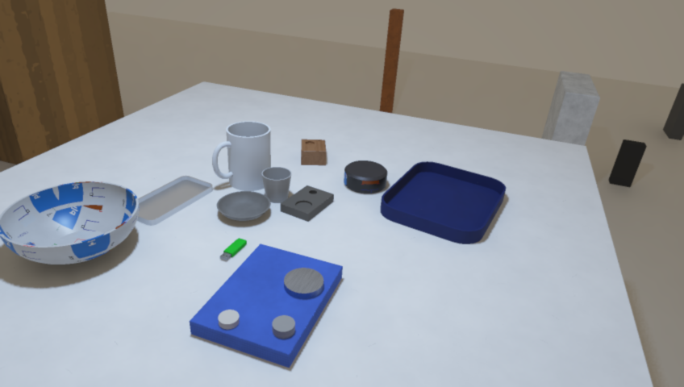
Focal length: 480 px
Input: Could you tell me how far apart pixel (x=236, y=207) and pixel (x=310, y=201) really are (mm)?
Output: 129
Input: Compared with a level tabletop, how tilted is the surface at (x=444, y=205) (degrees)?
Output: 0
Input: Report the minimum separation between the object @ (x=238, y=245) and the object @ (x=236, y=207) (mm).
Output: 42
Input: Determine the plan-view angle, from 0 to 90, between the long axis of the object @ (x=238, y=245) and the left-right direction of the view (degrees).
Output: 66
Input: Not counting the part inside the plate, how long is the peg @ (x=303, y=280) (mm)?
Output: 10
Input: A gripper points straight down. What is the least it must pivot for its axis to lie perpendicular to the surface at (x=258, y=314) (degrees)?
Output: 0
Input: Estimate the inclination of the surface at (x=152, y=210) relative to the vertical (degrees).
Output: 90
